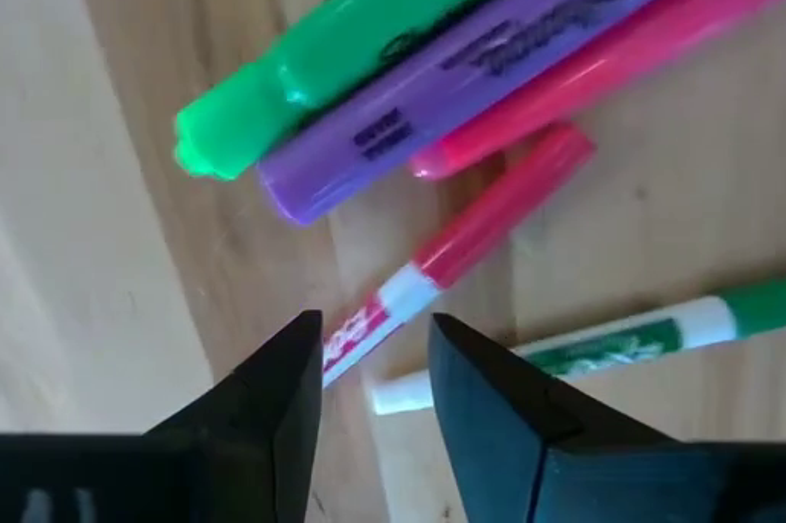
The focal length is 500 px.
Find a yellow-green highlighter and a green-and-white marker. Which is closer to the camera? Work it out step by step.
Yellow-green highlighter: pixel (385, 11), depth ≈ 9.0 cm
Green-and-white marker: pixel (751, 310), depth ≈ 11.5 cm
Comparison: 9.0 < 11.5
Closer to the camera: yellow-green highlighter
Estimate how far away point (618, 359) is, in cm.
12.0
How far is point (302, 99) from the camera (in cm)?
9.8
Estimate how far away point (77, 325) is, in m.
0.14
